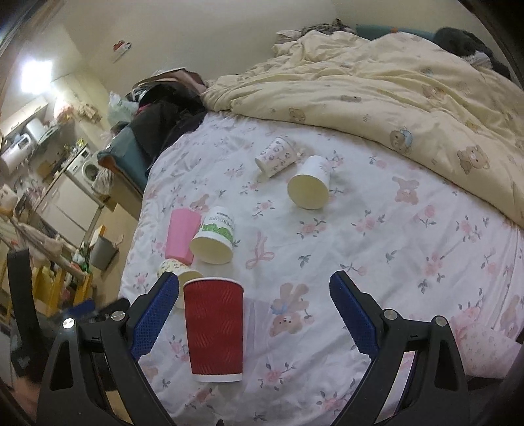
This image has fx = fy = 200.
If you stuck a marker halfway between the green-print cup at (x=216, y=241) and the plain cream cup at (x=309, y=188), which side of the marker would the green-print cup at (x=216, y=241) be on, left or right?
left
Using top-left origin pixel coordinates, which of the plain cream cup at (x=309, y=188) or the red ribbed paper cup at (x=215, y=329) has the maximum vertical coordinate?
the red ribbed paper cup
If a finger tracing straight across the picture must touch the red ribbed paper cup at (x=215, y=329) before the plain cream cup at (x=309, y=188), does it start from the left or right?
left
